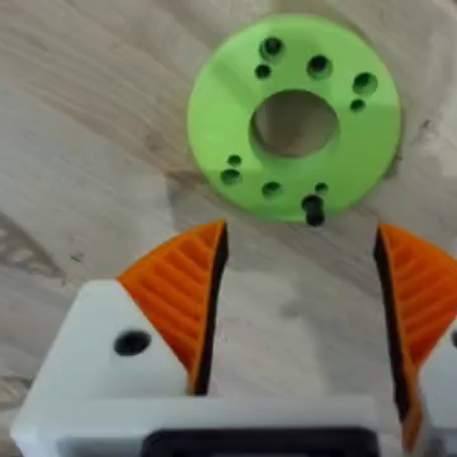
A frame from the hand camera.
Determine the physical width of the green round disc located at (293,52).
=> The green round disc located at (293,52): about 0.084 m.
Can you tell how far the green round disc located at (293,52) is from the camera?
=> The camera is 0.173 m from the green round disc located at (293,52).
